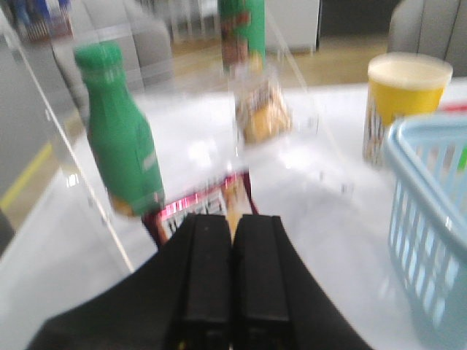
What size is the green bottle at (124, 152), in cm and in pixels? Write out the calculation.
True size: about 19.0 cm
Opposite edges: (93, 44), (142, 213)
Apparent size = sqrt((142 - 93)^2 + (213 - 44)^2) = 176 px
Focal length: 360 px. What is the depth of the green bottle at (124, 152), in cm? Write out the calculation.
Depth = focal length * true size / apparent size = 360 * 19.0 / 176 = 38.9 cm
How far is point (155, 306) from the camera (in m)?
0.070
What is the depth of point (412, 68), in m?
0.592
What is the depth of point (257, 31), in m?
0.499
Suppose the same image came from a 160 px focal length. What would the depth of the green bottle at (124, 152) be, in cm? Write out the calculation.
Depth = focal length * true size / apparent size = 160 * 19.0 / 176 = 17.3 cm
